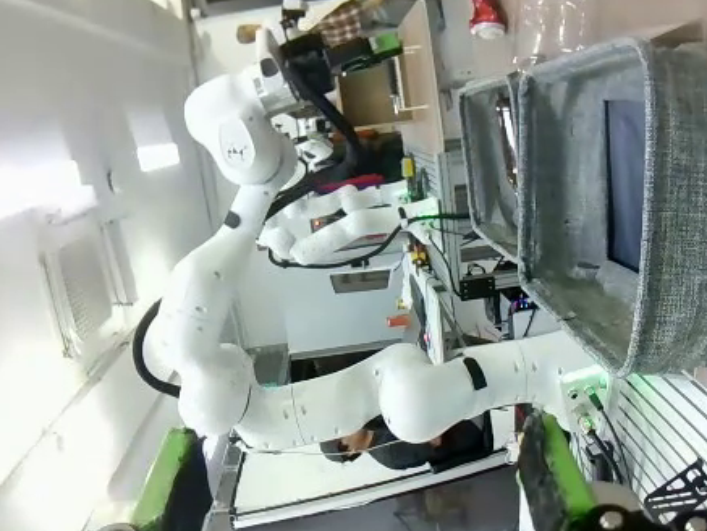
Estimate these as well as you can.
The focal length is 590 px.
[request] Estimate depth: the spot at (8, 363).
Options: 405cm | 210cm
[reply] 210cm
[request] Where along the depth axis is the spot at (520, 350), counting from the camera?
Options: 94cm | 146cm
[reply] 94cm
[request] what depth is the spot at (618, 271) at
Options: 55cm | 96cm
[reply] 55cm
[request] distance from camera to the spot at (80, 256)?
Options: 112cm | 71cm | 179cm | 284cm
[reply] 284cm
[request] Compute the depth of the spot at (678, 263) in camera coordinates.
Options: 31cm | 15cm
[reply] 31cm
